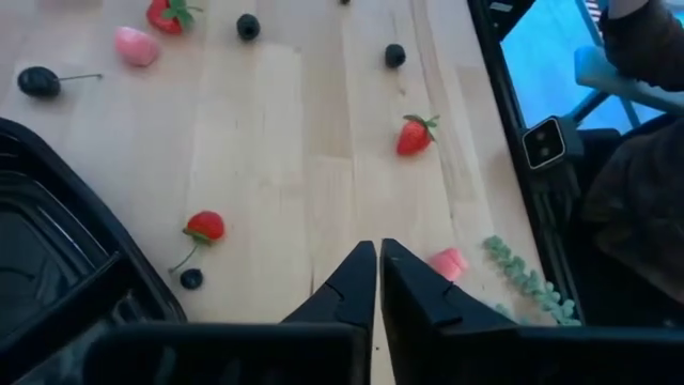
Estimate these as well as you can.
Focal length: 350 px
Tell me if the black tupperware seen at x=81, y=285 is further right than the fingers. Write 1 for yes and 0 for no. 0
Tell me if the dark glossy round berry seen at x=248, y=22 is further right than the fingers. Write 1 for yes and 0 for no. 0
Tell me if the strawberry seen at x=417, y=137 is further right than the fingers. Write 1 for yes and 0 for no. 1
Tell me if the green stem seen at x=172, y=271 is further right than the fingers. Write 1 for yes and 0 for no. 0
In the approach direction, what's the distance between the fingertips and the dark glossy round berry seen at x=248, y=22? Approximately 28.1 centimetres.
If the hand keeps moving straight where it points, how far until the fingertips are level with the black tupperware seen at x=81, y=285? 8.1 centimetres ahead.
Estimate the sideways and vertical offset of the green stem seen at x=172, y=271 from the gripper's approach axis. You'd move 13.9 centimetres left and 8.5 centimetres down.
